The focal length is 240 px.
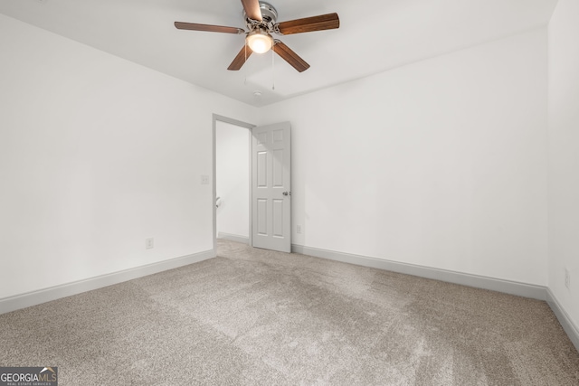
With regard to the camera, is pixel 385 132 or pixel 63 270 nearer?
pixel 63 270

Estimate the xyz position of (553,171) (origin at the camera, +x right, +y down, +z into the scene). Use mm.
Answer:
(2305, -190, 2062)

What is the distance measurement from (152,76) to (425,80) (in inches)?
134

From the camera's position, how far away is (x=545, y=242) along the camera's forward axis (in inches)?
88.6

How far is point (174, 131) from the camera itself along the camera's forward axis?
10.7ft

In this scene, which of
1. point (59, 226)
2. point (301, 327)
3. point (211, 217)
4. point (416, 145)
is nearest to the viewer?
point (301, 327)

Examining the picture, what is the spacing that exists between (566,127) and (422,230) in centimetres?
152

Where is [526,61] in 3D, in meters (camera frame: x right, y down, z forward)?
(2.30, -1.28, 2.30)

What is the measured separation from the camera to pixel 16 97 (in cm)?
211

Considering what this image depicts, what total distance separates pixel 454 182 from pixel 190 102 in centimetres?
359

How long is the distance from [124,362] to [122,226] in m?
1.76

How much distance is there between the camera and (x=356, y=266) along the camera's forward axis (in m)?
3.30

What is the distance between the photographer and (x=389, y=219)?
310cm

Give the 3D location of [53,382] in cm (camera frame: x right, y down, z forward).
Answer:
(-127, 103, 127)

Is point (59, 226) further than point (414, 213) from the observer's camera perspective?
No

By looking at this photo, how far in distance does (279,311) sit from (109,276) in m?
1.99

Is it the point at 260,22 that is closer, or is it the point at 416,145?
the point at 260,22

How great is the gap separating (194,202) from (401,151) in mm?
2947

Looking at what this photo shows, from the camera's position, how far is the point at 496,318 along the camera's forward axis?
6.32 ft

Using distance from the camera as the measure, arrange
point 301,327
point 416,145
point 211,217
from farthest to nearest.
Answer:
point 211,217 > point 416,145 > point 301,327

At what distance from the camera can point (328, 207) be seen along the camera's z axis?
364 centimetres

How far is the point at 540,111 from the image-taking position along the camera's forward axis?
2.24 metres

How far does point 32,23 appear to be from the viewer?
2170 millimetres
